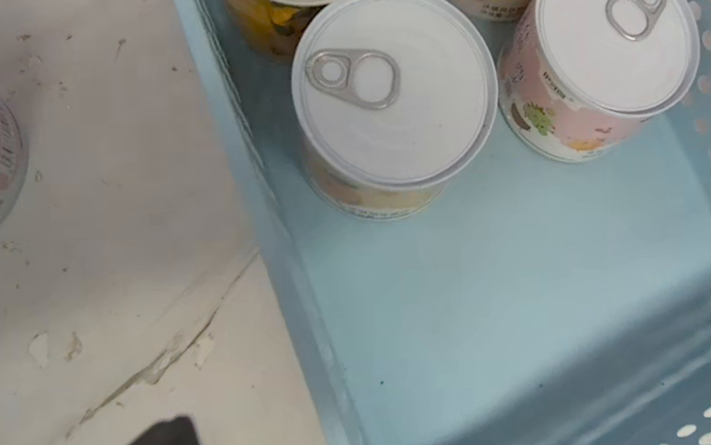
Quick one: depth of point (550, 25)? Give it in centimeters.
23.3 cm
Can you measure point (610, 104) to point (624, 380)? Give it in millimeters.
122 mm
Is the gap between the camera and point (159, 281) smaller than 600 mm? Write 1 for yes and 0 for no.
1
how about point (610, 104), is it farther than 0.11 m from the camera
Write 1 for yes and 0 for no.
1
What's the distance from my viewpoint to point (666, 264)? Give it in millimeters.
283 mm
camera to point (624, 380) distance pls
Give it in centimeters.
27.5 cm
